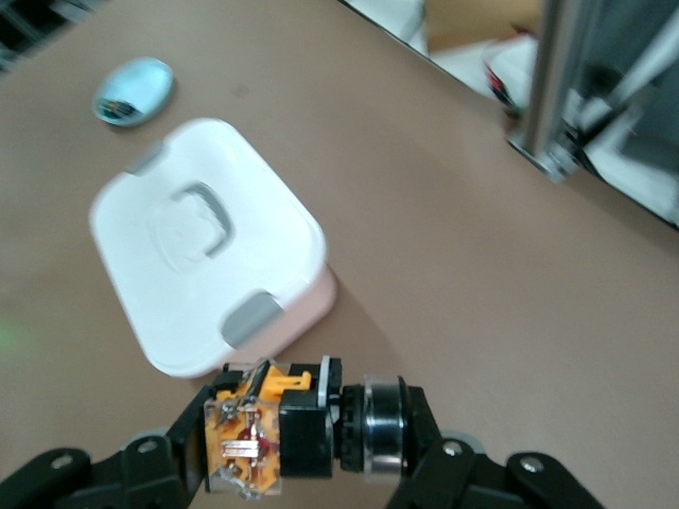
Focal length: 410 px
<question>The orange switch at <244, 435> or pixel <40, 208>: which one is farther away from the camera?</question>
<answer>pixel <40, 208></answer>
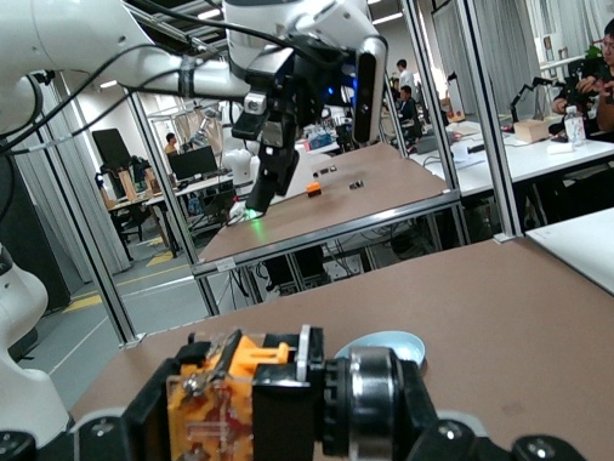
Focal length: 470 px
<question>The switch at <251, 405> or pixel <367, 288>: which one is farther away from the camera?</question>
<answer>pixel <367, 288></answer>
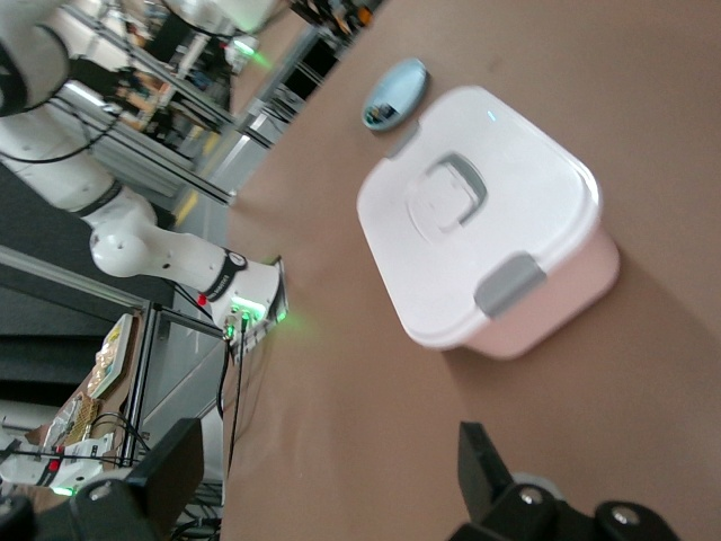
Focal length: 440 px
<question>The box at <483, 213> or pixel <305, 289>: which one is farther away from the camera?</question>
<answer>pixel <305, 289></answer>
